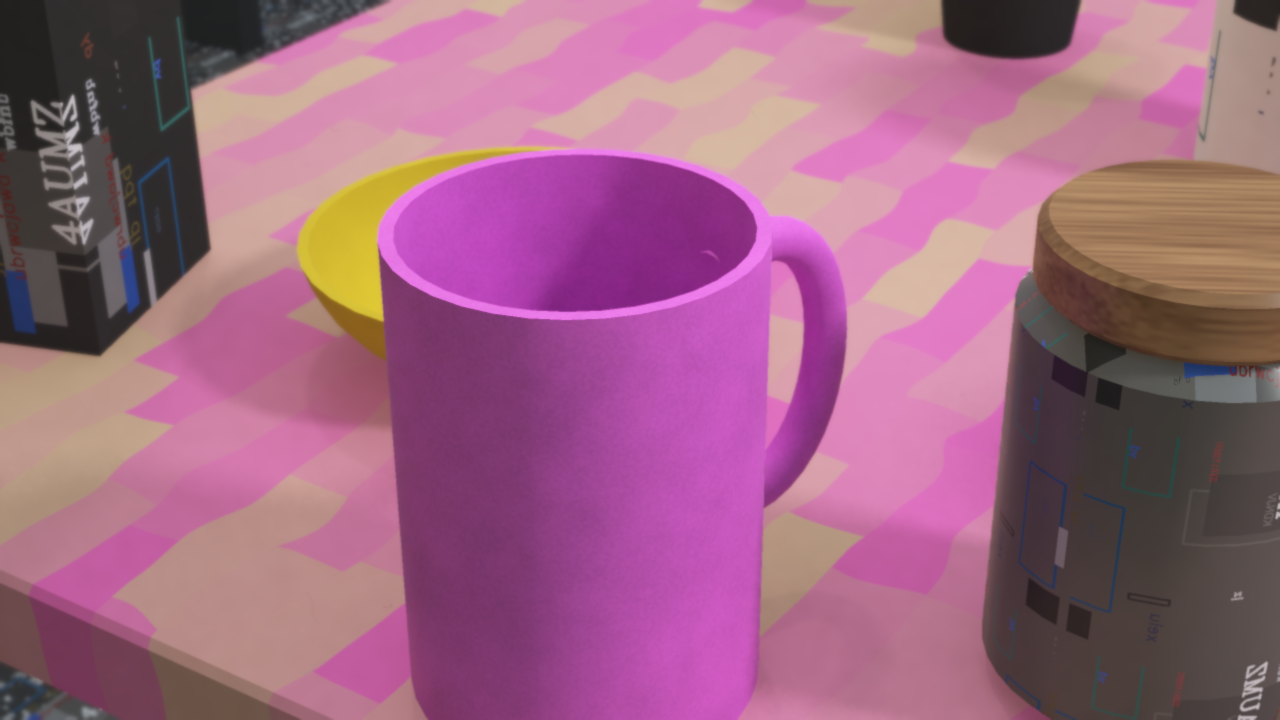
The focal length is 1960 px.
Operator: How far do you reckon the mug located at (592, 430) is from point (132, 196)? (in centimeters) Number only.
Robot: 25.1
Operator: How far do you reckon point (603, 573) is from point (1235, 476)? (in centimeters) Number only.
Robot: 12.1
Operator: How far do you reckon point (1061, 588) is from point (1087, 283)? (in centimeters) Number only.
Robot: 6.6
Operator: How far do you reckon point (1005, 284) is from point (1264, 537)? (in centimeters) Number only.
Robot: 22.7
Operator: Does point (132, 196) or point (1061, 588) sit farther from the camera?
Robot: point (132, 196)
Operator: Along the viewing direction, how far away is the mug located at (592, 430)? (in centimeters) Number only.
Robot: 36.1
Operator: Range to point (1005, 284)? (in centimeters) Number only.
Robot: 59.5
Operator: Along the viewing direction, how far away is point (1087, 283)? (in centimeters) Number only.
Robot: 36.6
